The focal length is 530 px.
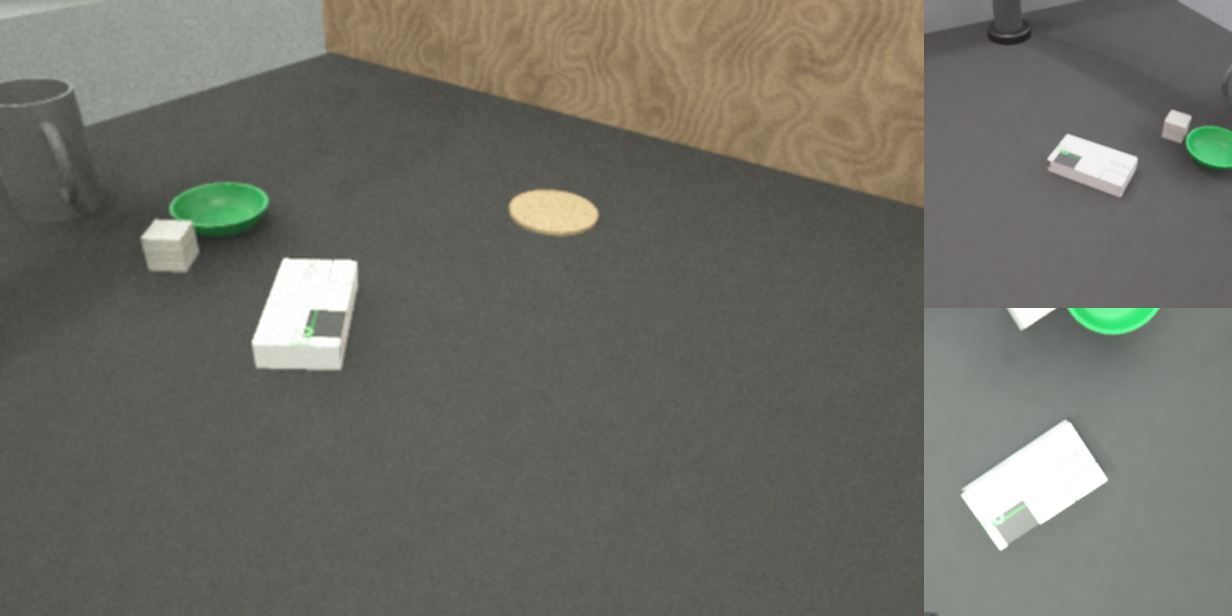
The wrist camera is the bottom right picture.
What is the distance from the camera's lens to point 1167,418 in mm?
478

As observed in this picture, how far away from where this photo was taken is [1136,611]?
0.51 metres

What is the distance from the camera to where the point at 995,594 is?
477 millimetres

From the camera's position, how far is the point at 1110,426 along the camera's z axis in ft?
1.54
